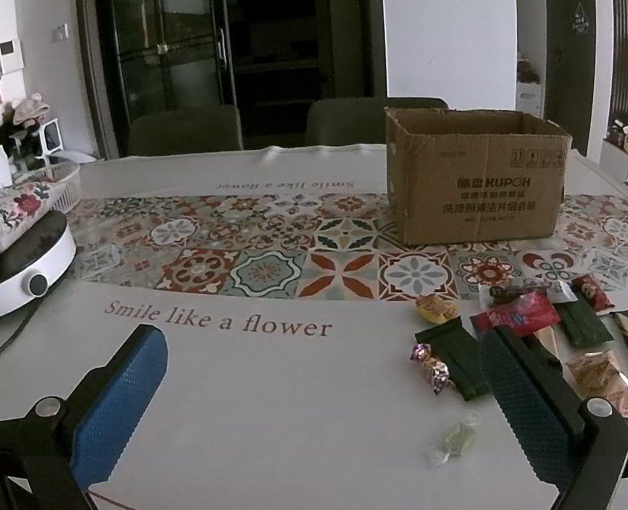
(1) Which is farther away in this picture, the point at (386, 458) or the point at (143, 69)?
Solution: point at (143, 69)
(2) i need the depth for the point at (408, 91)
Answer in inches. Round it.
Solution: 59
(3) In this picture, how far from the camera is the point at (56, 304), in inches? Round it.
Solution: 17
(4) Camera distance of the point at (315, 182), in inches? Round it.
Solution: 28
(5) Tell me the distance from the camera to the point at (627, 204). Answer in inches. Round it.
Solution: 21
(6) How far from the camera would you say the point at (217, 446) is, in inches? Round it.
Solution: 10
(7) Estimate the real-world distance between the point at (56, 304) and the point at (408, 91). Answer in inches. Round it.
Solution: 60
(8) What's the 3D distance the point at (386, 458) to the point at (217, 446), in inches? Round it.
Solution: 5
